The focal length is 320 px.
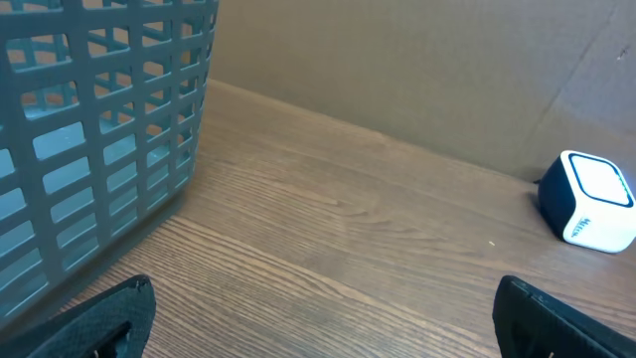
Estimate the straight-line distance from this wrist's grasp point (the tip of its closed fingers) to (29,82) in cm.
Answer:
15.6

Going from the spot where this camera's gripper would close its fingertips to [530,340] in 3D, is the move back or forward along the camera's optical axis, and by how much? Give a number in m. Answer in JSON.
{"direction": "back", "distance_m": 0.026}

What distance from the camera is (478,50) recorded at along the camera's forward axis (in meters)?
0.504

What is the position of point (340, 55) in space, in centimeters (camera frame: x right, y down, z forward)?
(3.8, -22.3, 57.6)

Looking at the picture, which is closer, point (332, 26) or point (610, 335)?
point (610, 335)

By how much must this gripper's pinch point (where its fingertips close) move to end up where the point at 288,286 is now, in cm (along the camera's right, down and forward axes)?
(-2.7, 6.3, 19.7)

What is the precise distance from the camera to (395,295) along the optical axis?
1.012 ft

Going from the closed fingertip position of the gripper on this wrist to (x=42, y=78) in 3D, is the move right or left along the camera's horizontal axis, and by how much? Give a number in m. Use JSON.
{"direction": "left", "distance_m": 0.125}

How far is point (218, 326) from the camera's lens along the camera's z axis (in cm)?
24.8

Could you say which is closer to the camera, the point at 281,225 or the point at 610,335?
the point at 610,335

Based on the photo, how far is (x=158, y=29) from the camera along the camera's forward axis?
0.221 m

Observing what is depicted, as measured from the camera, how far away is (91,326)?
2.84 inches

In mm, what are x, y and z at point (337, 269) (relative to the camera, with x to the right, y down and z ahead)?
(18, 89, 319)

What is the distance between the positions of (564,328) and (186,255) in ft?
0.961

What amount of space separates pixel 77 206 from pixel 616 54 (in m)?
0.659

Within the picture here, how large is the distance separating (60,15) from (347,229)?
30.3 cm

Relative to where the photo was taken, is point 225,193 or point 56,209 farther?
point 225,193

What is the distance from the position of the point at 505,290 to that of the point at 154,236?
0.305 m

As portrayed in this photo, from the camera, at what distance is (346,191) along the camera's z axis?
43.2 centimetres

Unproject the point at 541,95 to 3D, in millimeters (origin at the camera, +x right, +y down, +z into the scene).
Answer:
(351, -133, 505)

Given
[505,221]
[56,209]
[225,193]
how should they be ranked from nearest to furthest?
[56,209], [225,193], [505,221]

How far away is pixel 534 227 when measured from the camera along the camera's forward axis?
45.3cm

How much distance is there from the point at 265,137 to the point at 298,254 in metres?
0.240

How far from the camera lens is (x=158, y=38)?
223 millimetres

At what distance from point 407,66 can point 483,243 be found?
1.032ft

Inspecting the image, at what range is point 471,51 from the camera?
0.507 metres

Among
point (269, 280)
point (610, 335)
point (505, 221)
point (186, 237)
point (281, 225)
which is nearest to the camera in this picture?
point (610, 335)
